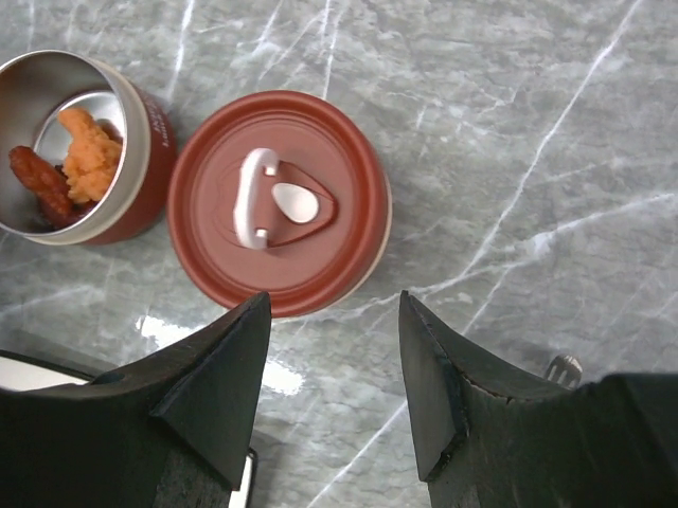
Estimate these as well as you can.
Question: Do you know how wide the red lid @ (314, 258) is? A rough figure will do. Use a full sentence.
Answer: For the red lid @ (314, 258), the width is 112 mm.

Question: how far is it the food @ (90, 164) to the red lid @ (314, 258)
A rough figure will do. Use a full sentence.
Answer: A straight line from the food @ (90, 164) to the red lid @ (314, 258) would be 152 mm long.

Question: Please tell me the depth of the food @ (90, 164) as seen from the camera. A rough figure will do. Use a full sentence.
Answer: The estimated depth of the food @ (90, 164) from the camera is 245 mm.

